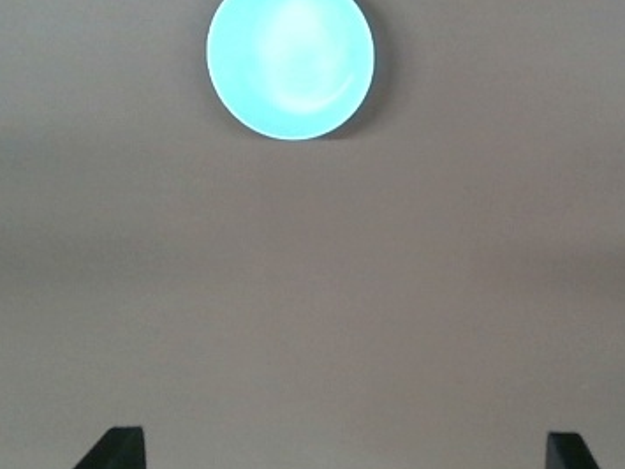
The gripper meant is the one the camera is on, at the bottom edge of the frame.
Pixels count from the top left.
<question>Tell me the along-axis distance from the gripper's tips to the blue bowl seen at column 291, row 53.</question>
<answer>381 mm</answer>
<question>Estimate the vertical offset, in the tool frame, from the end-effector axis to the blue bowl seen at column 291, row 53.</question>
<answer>128 mm up</answer>
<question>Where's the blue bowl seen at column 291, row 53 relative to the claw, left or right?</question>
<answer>left</answer>
